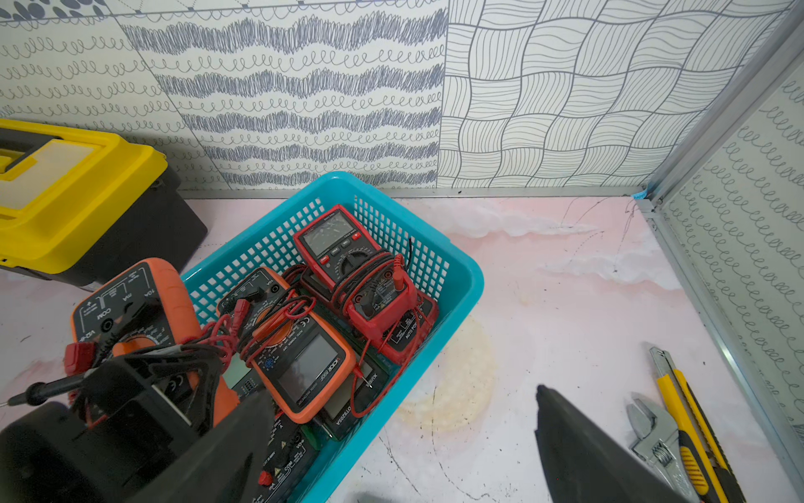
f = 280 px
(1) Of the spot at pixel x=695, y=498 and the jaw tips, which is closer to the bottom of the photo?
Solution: The spot at pixel x=695, y=498
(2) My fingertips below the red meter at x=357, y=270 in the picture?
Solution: Yes
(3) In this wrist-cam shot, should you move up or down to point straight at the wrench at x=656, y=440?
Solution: Down
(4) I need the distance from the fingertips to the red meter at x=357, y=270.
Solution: 21.9 centimeters
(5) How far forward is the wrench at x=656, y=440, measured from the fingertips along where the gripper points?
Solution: 11.5 centimeters
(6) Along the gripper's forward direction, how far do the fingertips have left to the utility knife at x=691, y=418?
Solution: 12.7 centimeters
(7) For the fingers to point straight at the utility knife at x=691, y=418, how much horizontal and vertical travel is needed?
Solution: Right by 30.5 centimeters / down by 19.4 centimeters
